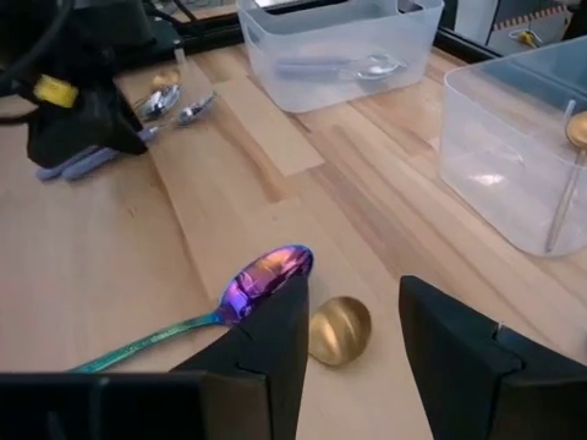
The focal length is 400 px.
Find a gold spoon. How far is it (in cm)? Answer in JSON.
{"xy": [340, 330], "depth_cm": 21.5}
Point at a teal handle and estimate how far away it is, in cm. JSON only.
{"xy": [162, 341], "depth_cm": 23.2}
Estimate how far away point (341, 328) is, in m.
0.215
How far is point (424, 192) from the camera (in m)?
0.320
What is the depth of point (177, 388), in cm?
3.5
